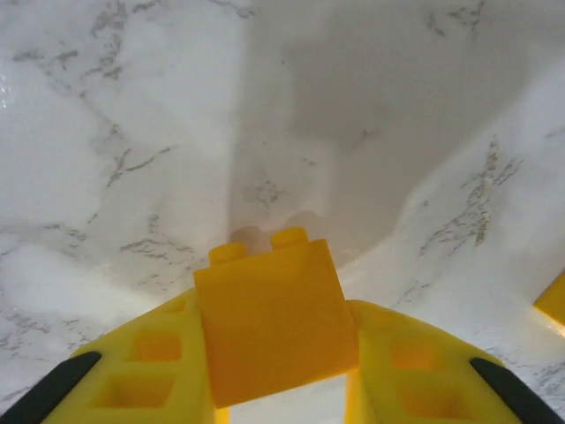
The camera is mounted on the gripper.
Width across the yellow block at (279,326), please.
Around 32 mm
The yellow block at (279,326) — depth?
Around 77 mm
